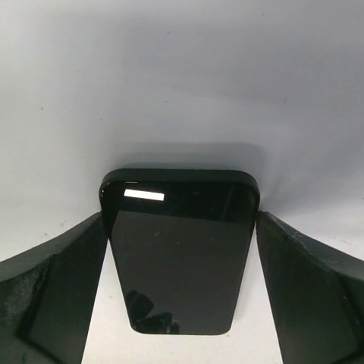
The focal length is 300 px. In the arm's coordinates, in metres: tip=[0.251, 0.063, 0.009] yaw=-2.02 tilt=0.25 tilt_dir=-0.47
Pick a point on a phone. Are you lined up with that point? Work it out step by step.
Phone: pixel (178, 265)
Spot straight below the gripper: (181, 219)
Error right in the picture ≈ -0.001 m
Error up in the picture ≈ -0.025 m
Picture right, in the arm's axes = (cos(yaw), sin(yaw)) = (cos(-2.02), sin(-2.02)) = (-0.434, -0.901)
Picture up, in the arm's axes = (-sin(yaw), cos(yaw)) = (0.901, -0.434)
Move = error right × picture right + error up × picture up = -0.001 × (-0.434, -0.901) + (-0.025) × (0.901, -0.434) = (-0.022, 0.012) m
New position = tip + move = (0.251, 0.063) + (-0.022, 0.012) = (0.229, 0.075) m
Distance to move = √((-0.022)² + 0.012²) = 0.025 m
Lined up (within 0.02 m)? 0.025 ≥ 0.02, so no
